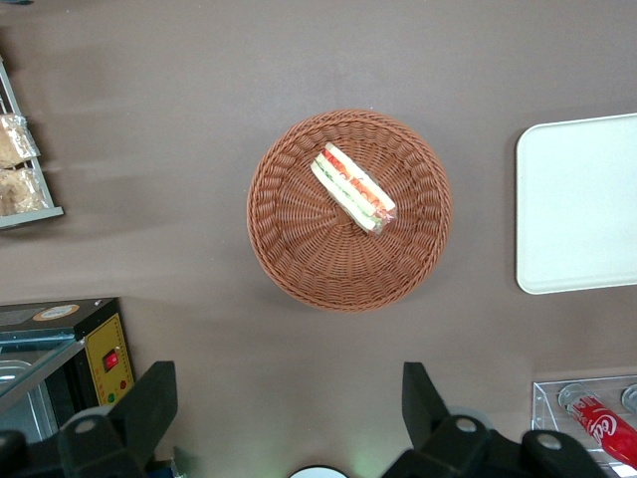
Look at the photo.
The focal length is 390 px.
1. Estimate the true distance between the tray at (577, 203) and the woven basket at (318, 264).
I get 16.2 in.
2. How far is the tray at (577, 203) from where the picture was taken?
It's 23.3 in away.
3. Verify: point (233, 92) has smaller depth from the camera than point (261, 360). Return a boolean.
True
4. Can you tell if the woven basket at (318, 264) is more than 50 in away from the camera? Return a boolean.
False
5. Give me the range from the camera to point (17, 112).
Looks like 22.6 in.
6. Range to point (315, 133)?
Depth: 21.3 in.
